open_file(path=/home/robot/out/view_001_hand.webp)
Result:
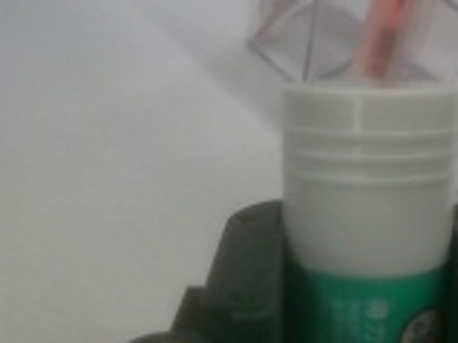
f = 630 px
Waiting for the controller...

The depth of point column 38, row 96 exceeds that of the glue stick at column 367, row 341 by 21.1 centimetres.
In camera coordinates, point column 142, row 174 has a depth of 25.9 centimetres.
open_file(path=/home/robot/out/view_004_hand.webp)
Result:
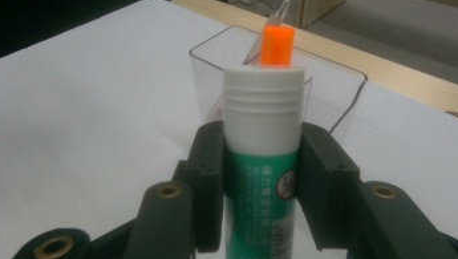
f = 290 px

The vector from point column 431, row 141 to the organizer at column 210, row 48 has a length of 24.3 centimetres.
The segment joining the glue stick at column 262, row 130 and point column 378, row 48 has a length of 186.0 centimetres.
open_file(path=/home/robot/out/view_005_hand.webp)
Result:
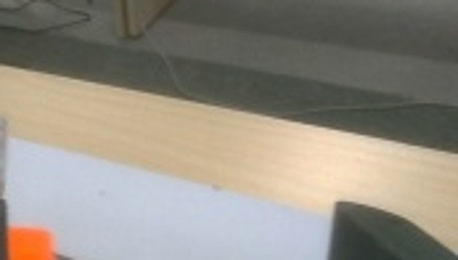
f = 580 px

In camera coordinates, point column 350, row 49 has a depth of 180.3 centimetres.
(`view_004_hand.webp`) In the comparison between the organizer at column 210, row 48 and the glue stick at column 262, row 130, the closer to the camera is the glue stick.
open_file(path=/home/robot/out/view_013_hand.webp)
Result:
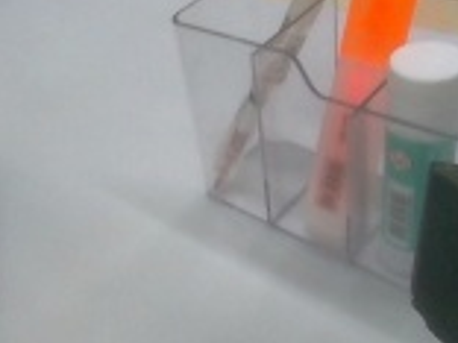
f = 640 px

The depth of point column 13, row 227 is 32.6 centimetres.
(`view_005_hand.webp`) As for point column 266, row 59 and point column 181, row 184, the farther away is point column 266, row 59.
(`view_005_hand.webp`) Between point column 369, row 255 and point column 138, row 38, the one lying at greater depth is point column 138, row 38.
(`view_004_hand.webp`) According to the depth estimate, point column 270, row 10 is 202.0 centimetres from the camera.
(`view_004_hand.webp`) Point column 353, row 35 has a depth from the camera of 176.5 centimetres.
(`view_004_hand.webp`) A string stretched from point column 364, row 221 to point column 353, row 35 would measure 195.7 centimetres.
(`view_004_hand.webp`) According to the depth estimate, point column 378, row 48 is 164.9 centimetres from the camera.
